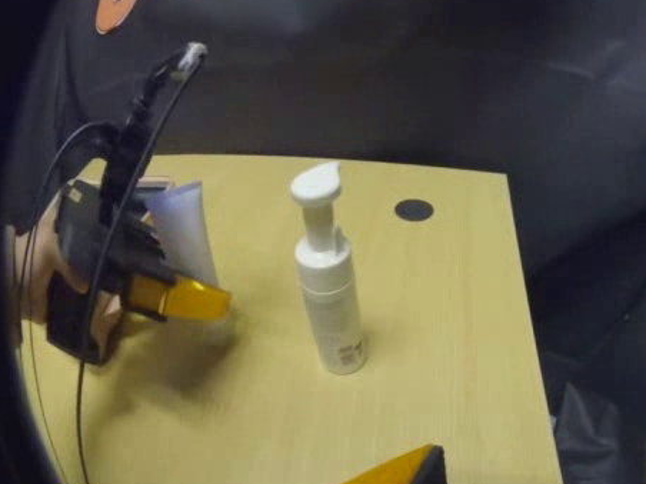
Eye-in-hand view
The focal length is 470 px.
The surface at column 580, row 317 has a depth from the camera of eight hundred eighty millimetres.
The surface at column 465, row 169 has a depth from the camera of seven hundred fifty-four millimetres.
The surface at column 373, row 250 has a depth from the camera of five hundred seventy-eight millimetres.
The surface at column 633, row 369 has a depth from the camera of seven hundred ninety millimetres.
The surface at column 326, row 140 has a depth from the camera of seven hundred ninety millimetres.
